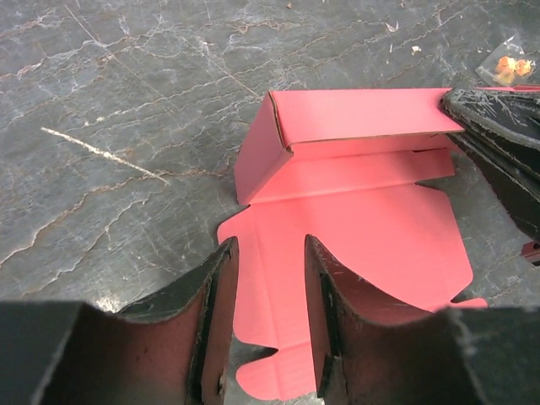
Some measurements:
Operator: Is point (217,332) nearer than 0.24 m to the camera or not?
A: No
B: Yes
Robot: B
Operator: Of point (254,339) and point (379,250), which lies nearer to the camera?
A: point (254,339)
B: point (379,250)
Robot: A
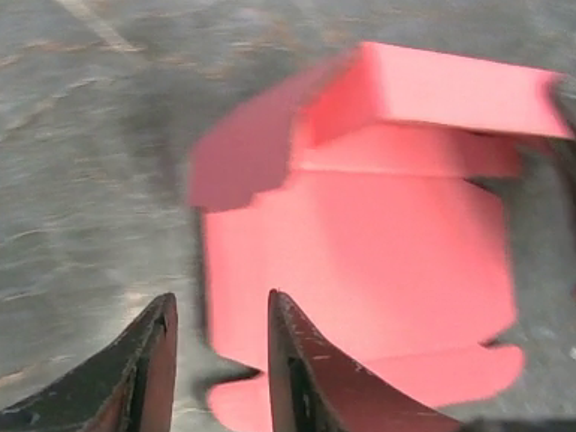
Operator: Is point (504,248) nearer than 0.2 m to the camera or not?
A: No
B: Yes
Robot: A
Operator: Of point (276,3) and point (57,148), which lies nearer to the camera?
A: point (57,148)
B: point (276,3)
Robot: A
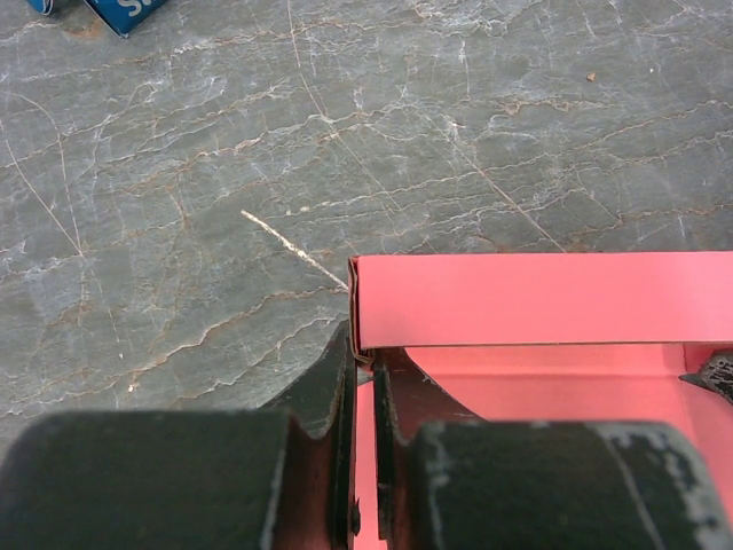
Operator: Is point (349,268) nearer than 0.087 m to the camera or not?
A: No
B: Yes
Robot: A
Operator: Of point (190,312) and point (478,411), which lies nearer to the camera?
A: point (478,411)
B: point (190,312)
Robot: A
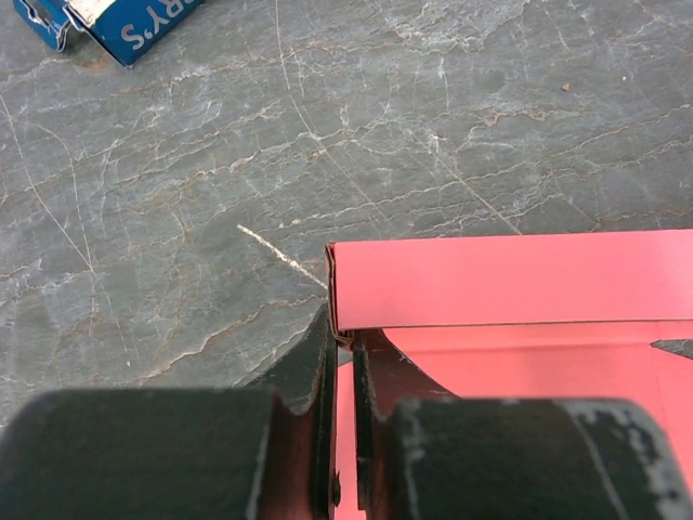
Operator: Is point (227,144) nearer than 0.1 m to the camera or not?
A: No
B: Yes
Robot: A
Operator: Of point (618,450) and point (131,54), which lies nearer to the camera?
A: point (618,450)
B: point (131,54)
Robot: A
